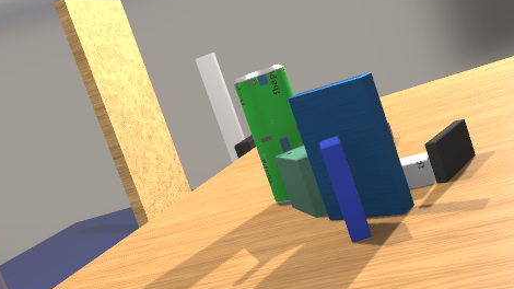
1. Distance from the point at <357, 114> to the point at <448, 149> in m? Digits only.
0.100
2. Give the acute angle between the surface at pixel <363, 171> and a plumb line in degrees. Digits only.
0
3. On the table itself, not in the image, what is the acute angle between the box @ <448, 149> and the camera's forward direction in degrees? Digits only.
45
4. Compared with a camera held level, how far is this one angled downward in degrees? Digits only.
7
